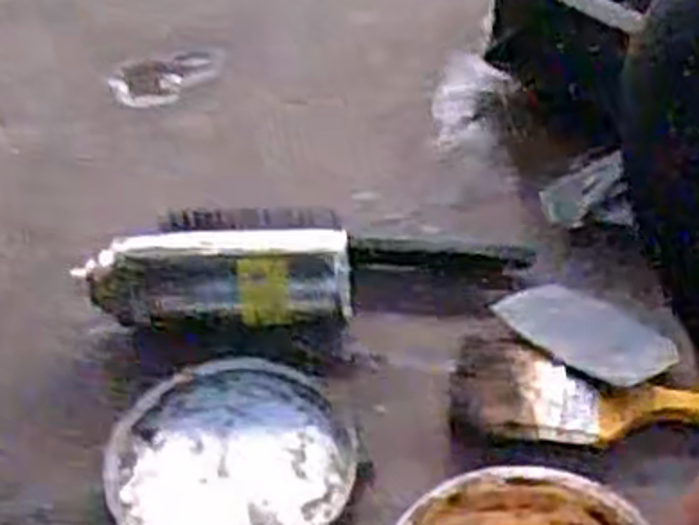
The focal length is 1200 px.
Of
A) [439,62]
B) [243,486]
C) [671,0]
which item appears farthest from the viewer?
[439,62]

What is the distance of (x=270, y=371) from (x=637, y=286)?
0.26 m

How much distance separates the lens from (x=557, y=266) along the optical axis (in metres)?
0.86

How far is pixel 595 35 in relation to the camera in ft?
3.04

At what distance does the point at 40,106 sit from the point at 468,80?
349 mm

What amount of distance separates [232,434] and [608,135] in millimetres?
405

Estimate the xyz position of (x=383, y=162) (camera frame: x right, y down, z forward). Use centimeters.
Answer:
(2.9, -8.2, 100.0)

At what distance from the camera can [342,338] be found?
824mm

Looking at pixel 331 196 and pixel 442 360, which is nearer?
pixel 442 360

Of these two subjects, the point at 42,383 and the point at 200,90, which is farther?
the point at 200,90

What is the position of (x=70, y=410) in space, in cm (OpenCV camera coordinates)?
(-18.5, 9.9, 81.4)

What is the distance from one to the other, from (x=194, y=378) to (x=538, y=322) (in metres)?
0.24

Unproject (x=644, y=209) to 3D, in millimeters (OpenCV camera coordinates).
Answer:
(216, -39, 868)

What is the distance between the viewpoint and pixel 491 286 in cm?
84.4

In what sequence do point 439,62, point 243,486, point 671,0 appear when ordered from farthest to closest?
point 439,62 > point 671,0 > point 243,486

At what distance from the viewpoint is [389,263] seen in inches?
33.32

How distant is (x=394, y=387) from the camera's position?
2.673 ft

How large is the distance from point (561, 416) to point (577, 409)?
1.2 centimetres

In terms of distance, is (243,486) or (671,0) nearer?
(243,486)

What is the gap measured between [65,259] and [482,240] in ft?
1.06

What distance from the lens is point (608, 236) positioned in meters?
0.86

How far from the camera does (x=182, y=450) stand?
0.79 meters

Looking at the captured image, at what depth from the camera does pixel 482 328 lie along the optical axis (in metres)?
0.83
